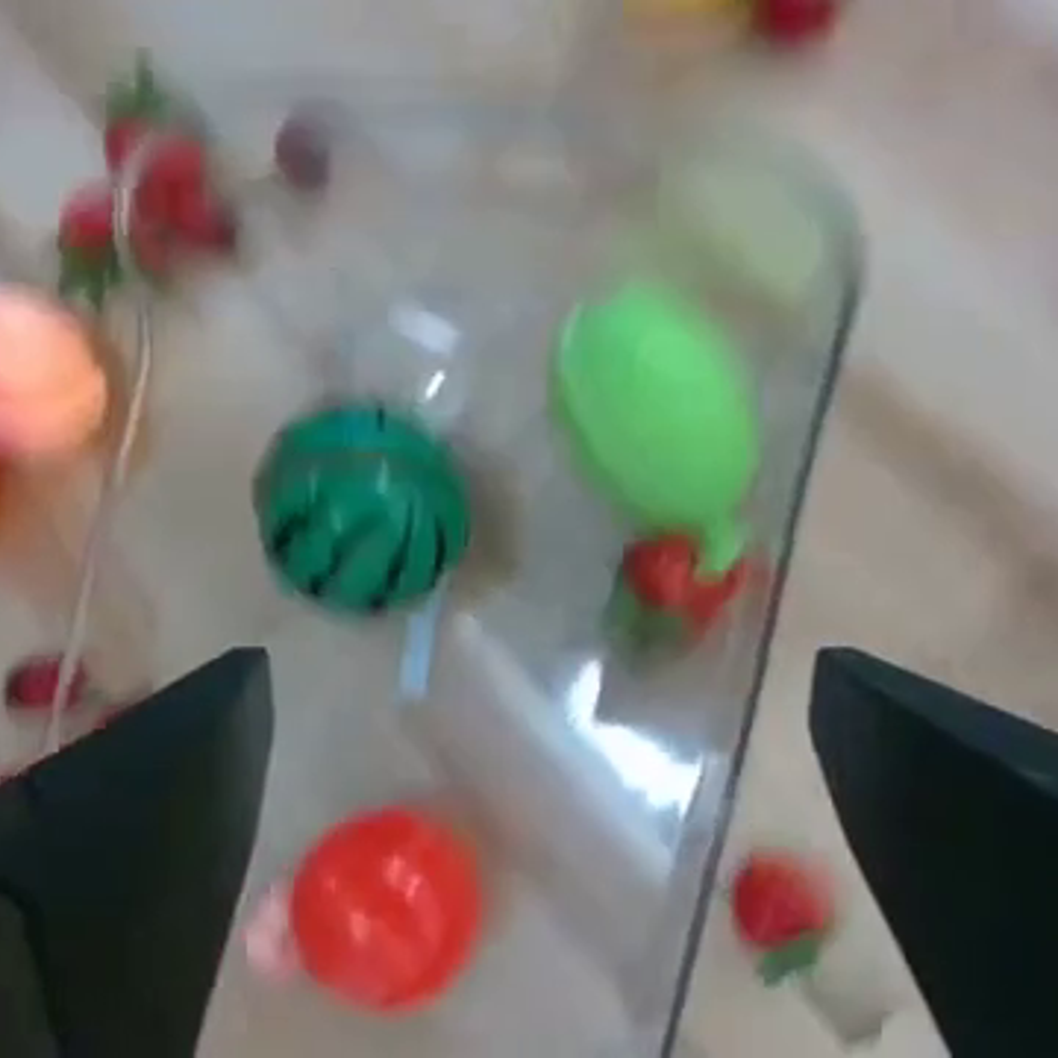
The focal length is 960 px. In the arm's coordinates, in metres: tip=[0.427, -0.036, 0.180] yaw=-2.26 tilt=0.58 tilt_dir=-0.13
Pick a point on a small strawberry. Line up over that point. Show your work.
Small strawberry: at (674, 574)
Going straight down, the gripper lands at: (720, 659)
Gap right in the image ≈ -0.008 m
Gap up in the image ≈ 0.022 m
Image right, in the arm's axes = (cos(yaw), sin(yaw)) = (cos(-2.26), sin(-2.26)) = (-0.636, -0.772)
Image up, in the arm's axes = (-sin(yaw), cos(yaw)) = (0.772, -0.636)
Move = gap right * image right + gap up * image up = -0.008 * (-0.636, -0.772) + 0.022 * (0.772, -0.636) = (0.022, -0.008) m
Target = tip + move = (0.427, -0.036) + (0.022, -0.008) = (0.449, -0.044) m
Distance to move = sqrt(0.022^2 + (-0.008)^2) = 0.023 m
Lined up already (within 0.02 m)? 0.023 >= 0.02, so no
